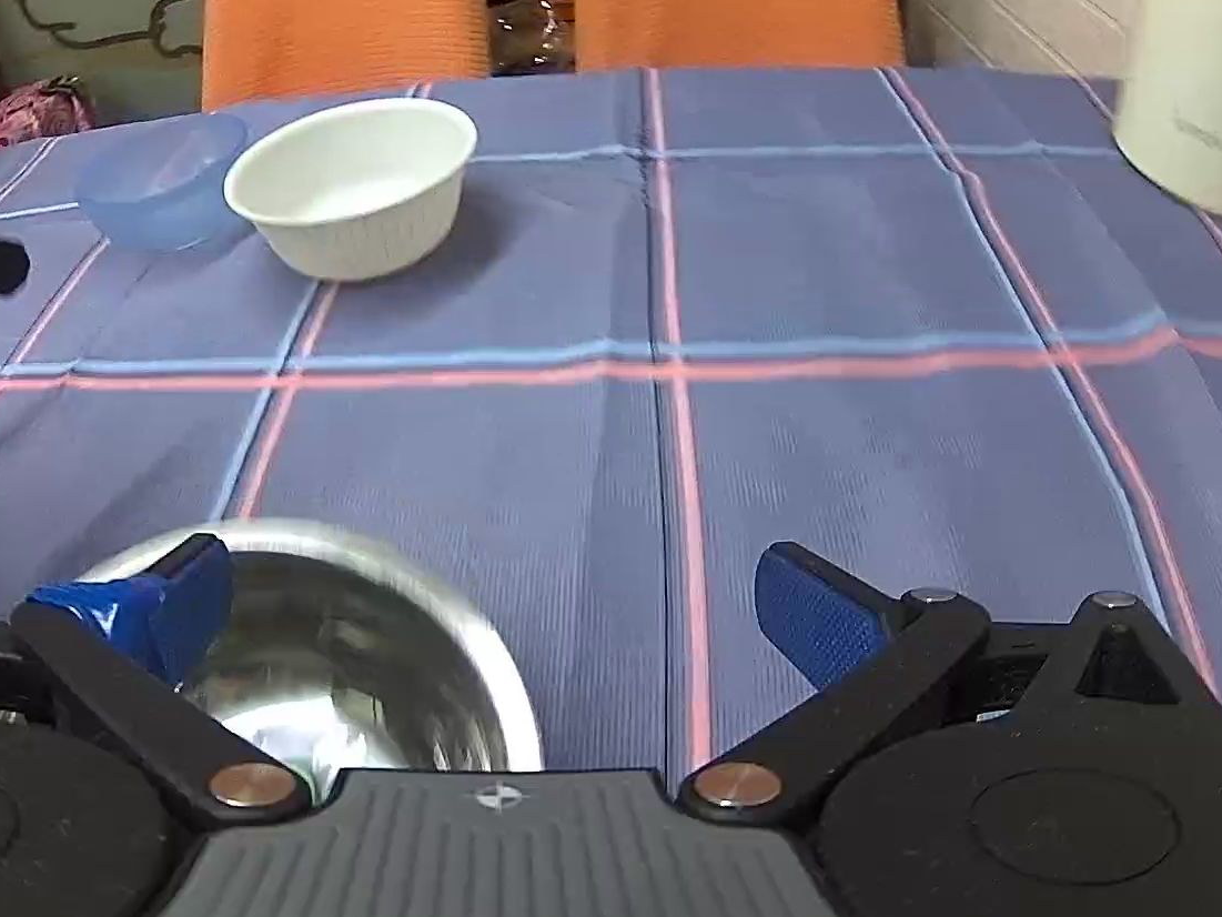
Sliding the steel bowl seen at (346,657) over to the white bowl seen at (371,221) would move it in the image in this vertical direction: up.
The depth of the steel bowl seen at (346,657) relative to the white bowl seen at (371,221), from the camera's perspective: closer.
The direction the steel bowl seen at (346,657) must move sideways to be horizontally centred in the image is right.
